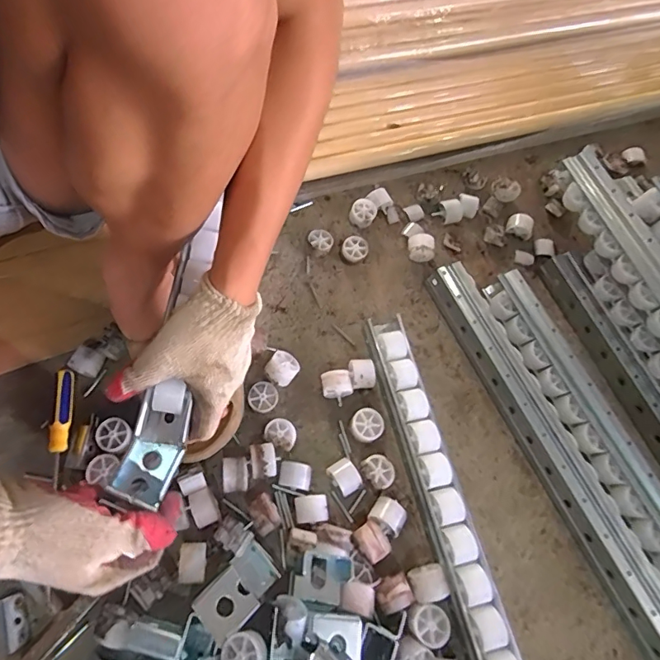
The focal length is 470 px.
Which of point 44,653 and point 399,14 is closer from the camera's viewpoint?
point 44,653

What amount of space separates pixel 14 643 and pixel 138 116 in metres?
0.48

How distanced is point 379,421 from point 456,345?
0.519 feet

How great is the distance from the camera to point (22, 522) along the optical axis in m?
0.29

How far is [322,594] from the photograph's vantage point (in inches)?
18.68

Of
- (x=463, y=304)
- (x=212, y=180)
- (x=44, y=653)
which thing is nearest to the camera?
(x=212, y=180)

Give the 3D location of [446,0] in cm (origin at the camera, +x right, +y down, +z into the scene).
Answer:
(19.7, -56.8, 78.3)

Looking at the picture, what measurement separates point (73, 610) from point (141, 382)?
24.8cm

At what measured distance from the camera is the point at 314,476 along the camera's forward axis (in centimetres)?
53.8

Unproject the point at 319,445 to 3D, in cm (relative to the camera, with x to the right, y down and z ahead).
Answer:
(-1.6, 13.0, 55.5)

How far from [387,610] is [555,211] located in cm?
59.6

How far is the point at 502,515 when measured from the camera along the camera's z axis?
0.57 metres

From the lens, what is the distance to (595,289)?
64.3 cm

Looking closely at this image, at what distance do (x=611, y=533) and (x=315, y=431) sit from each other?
32.3cm

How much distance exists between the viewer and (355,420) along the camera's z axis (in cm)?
55.3

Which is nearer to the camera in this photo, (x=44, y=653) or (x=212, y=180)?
(x=212, y=180)

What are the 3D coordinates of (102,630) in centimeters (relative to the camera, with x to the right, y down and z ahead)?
(-20.7, 26.8, 42.3)

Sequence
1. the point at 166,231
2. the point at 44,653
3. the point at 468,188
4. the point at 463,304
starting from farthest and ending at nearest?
the point at 468,188 > the point at 463,304 > the point at 44,653 > the point at 166,231

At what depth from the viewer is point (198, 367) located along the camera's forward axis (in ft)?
1.20

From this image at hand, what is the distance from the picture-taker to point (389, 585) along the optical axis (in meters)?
0.49

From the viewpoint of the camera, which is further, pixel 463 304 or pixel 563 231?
pixel 563 231

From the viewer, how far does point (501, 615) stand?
0.49 meters

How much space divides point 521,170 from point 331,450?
1.814 ft
